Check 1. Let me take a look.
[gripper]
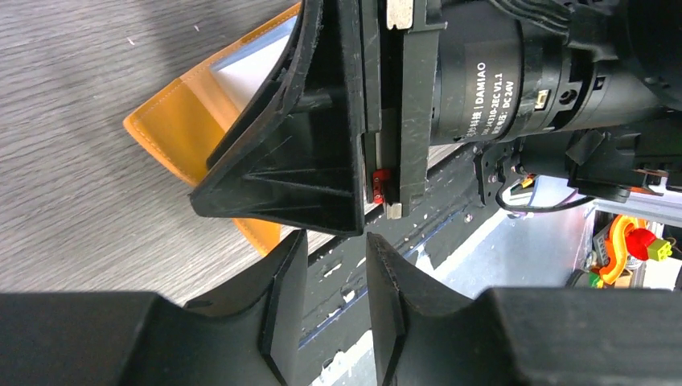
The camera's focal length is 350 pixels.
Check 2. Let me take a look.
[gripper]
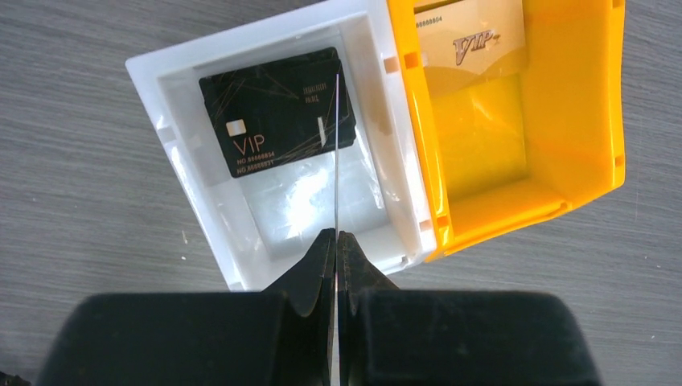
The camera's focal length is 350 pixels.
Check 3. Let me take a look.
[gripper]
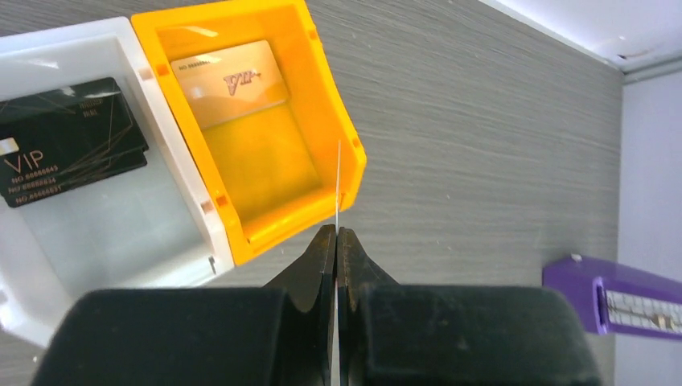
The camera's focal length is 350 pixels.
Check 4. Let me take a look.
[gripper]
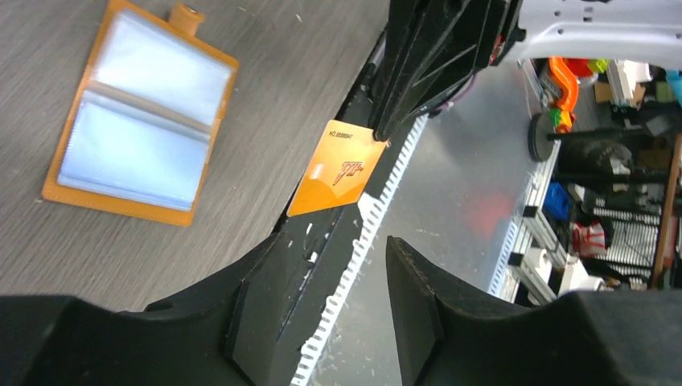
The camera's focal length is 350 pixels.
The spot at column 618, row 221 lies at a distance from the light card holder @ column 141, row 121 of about 424 cm.
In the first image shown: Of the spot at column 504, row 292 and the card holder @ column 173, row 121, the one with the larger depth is the card holder @ column 173, row 121.
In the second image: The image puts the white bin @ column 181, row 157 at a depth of 17 cm.
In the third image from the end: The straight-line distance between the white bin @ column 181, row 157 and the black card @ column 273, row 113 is 7 cm.
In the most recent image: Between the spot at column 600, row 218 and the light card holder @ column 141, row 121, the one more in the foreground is the light card holder @ column 141, row 121.
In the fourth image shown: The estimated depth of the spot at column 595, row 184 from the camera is 307 cm.
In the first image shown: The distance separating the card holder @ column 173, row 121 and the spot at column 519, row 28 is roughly 16 cm.
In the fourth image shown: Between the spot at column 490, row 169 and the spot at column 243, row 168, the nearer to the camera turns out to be the spot at column 243, row 168.
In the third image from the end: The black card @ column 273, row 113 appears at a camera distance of 22 cm.
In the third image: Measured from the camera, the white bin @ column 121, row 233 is 27 cm away.
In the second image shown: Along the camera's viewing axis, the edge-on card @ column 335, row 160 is 26 cm out.
